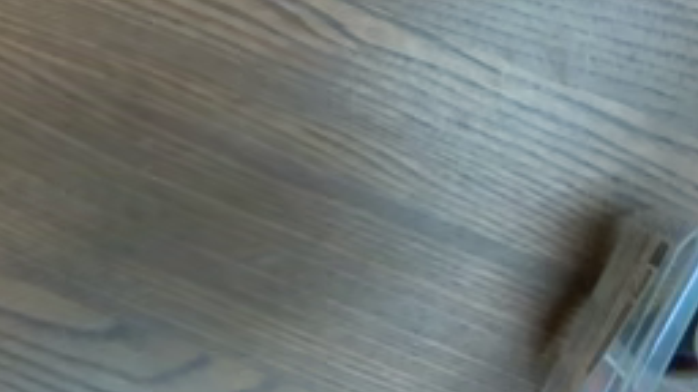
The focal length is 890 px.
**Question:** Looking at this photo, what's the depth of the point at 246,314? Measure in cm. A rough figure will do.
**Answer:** Maybe 38cm.

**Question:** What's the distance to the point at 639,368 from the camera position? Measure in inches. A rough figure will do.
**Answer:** I'd estimate 11in.

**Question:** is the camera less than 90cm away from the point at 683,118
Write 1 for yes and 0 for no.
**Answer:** 1

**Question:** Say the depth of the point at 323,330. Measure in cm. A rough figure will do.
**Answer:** Looks like 38cm.

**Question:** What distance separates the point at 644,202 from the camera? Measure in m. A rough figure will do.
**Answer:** It's roughly 0.38m from the lens.

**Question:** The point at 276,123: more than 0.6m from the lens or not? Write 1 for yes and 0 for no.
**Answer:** 0

